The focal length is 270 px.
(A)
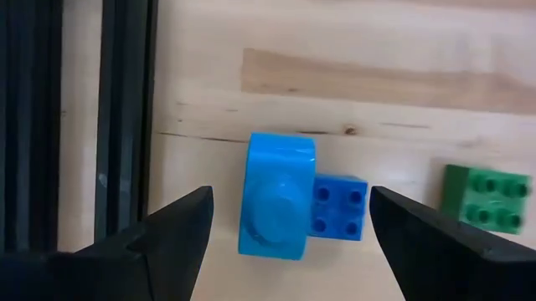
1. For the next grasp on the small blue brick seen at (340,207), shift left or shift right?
right
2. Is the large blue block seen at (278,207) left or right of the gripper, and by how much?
left 0.6 cm
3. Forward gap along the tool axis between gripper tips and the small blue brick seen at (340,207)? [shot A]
2.6 cm
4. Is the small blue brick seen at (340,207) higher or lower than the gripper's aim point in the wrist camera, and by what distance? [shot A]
down 1.9 cm
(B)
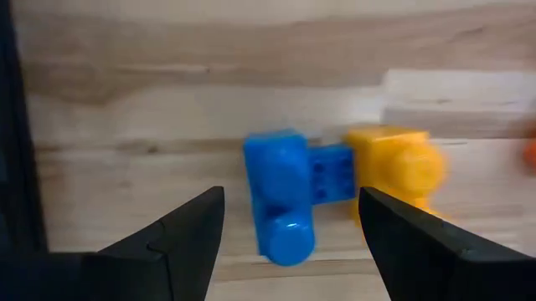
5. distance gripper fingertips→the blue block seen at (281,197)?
1.9 cm
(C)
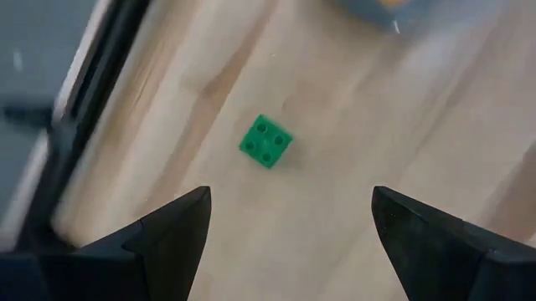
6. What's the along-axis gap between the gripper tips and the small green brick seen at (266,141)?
10.5 cm
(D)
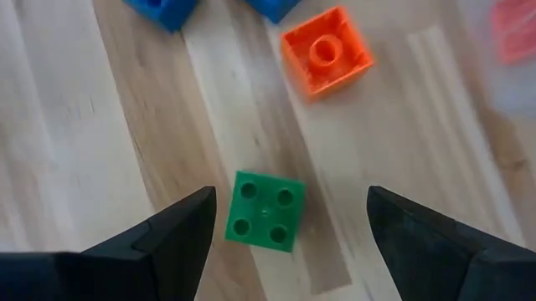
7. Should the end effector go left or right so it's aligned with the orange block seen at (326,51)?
right
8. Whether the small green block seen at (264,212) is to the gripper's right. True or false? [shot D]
false
